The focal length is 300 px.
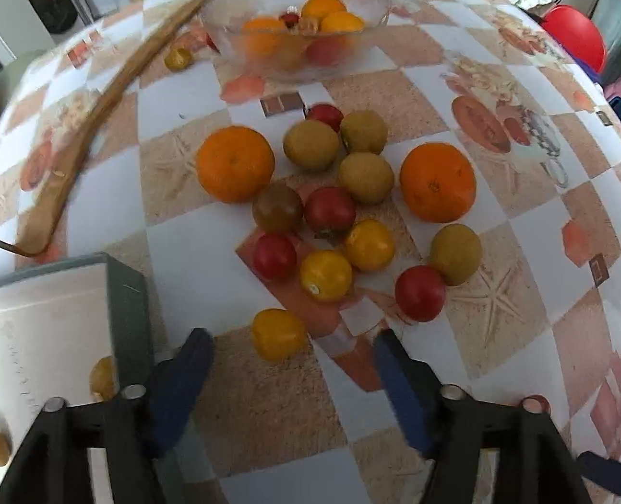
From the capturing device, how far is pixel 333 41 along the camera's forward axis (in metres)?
0.133

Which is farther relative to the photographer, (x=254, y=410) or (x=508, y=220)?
(x=508, y=220)

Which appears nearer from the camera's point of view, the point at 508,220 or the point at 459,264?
the point at 459,264

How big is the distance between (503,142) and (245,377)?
0.211 metres

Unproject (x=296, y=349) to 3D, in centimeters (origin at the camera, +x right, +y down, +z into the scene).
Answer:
(-0.5, 3.9, 11.4)

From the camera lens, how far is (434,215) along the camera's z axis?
0.126m

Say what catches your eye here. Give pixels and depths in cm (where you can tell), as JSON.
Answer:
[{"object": "glass bowl", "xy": [294, 27]}, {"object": "white tray", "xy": [19, 340]}, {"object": "long wooden stick", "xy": [115, 87], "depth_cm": 17.4}, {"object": "lone yellow tomato", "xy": [178, 58], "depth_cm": 17.0}]

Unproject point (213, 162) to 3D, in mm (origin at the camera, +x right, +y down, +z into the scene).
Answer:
(-42, -40, 121)

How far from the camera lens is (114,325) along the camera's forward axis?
0.091m

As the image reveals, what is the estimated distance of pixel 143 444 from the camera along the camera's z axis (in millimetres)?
53

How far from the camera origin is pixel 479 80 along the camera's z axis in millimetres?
183

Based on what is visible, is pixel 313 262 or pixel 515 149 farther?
pixel 515 149

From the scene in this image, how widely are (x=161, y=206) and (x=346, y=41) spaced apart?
14.0 centimetres

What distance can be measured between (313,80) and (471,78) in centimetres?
13.2

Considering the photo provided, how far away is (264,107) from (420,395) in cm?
17.2

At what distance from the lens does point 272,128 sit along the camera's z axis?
16.2 centimetres

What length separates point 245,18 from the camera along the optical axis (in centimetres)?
18.5

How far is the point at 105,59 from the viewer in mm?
203
